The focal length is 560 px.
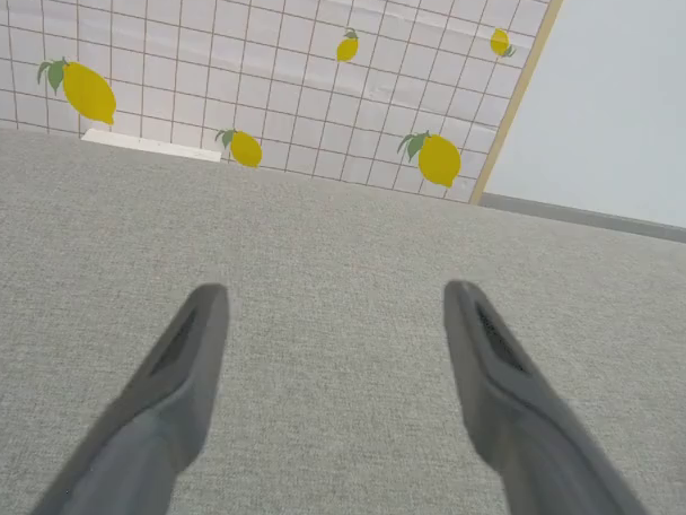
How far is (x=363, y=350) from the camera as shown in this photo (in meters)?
0.26

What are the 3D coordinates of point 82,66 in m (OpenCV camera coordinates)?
(-0.366, -0.270, 0.758)

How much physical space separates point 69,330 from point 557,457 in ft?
0.69

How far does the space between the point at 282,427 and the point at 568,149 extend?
3.291ft

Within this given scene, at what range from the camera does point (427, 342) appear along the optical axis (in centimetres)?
27.1

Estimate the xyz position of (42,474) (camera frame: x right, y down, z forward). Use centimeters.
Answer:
(-9.9, 7.2, 17.5)

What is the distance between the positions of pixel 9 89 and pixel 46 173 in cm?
56.4

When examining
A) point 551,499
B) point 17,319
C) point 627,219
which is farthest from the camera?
point 627,219

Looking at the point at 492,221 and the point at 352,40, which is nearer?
the point at 492,221

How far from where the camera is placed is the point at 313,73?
2.611 feet

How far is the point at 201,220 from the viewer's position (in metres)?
0.32

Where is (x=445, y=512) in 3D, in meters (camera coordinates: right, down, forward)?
(0.036, 0.091, 0.200)

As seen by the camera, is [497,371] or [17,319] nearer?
[497,371]

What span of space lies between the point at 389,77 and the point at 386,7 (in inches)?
3.73

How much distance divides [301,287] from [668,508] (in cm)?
18.5

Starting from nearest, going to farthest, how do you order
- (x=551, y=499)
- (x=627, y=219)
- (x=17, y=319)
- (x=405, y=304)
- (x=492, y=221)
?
1. (x=551, y=499)
2. (x=17, y=319)
3. (x=405, y=304)
4. (x=492, y=221)
5. (x=627, y=219)

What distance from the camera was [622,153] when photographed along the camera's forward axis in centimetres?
108.3

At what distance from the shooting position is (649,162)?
1101 millimetres

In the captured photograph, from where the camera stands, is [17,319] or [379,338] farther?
[379,338]

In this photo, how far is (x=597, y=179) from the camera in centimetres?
111.0

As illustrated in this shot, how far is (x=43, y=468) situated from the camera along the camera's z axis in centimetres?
17.7

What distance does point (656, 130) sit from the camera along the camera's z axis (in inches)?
41.80

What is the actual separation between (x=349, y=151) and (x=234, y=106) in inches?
7.39
